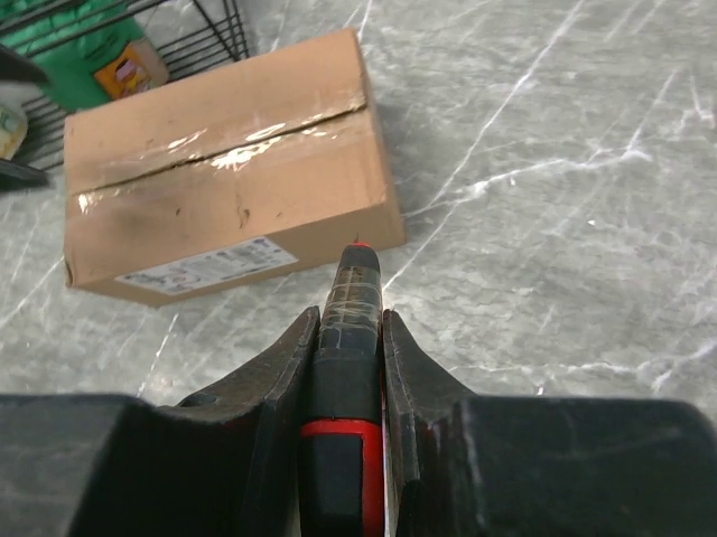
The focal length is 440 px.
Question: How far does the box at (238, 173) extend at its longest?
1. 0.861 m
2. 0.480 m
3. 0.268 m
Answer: 3. 0.268 m

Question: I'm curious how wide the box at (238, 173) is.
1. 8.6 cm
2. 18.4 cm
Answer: 2. 18.4 cm

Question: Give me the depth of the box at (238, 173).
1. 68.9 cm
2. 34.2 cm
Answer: 2. 34.2 cm

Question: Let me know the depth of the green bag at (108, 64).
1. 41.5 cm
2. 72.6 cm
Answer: 1. 41.5 cm

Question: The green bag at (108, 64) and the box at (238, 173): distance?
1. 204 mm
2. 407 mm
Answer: 1. 204 mm

